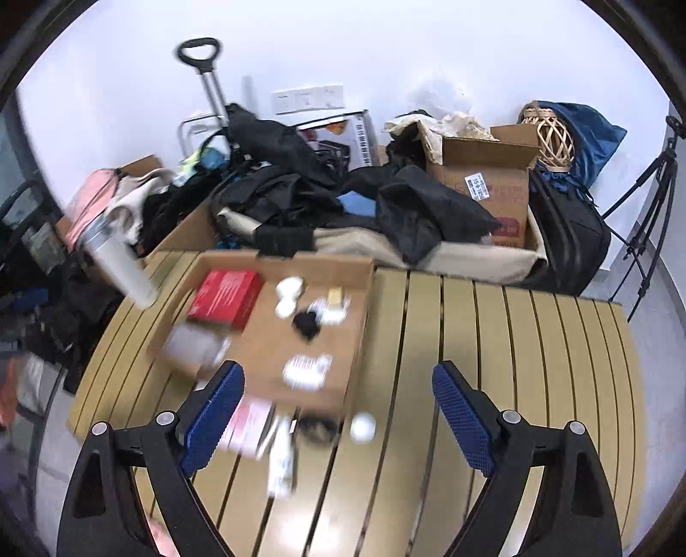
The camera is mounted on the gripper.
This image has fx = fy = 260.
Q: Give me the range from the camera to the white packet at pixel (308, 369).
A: approx. 350 mm
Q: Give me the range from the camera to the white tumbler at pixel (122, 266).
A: approx. 384 mm
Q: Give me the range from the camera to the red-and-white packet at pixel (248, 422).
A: approx. 294 mm
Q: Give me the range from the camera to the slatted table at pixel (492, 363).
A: approx. 321 mm
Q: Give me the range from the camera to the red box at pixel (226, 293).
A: approx. 411 mm
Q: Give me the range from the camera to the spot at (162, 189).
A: approx. 662 mm
